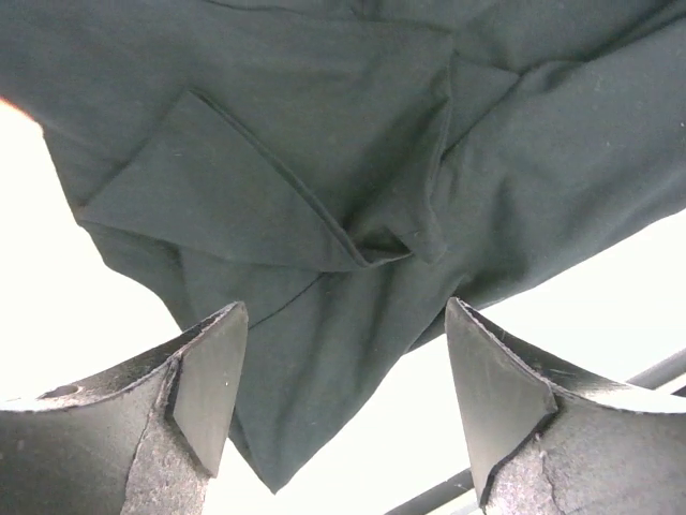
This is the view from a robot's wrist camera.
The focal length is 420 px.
1. Forward gap along the approach axis between gripper tips and the black cloth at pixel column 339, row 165?
9.9 centimetres
2. Which way is the black cloth from the fingertips, left or right, and how far?
left 0.3 centimetres
